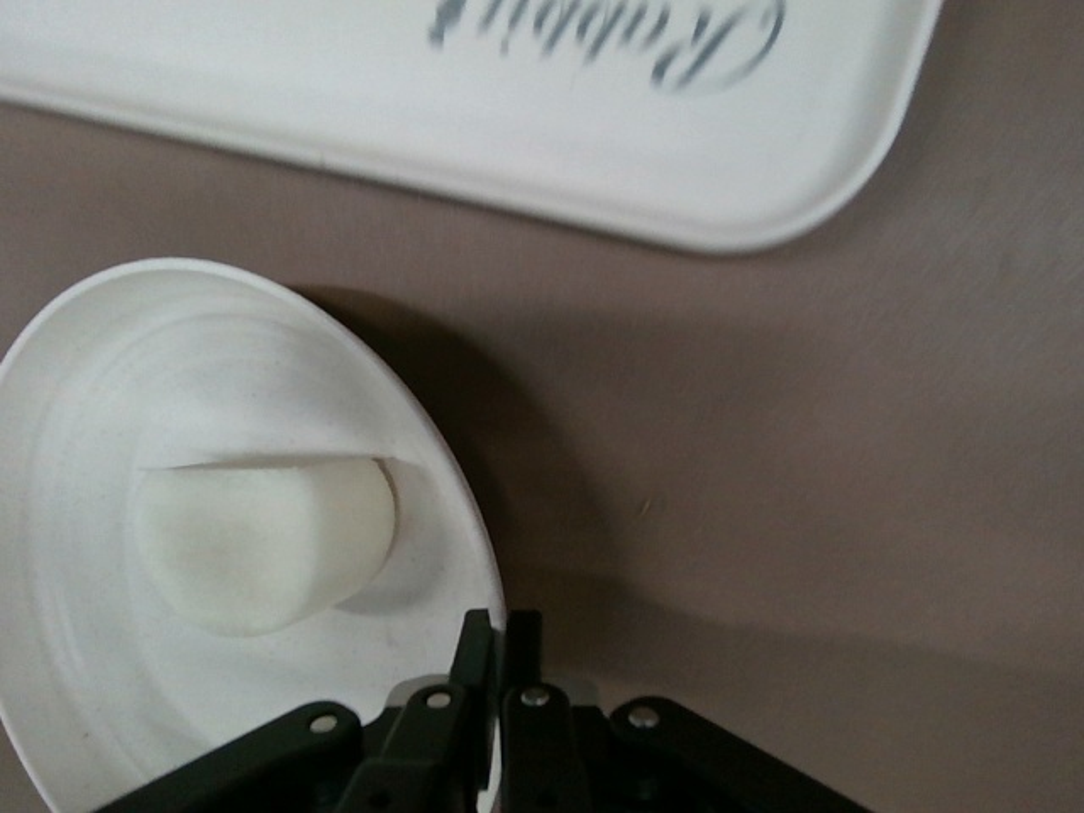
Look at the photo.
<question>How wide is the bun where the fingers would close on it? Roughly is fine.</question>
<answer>40 mm.</answer>
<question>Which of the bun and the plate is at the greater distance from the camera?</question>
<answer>The plate.</answer>
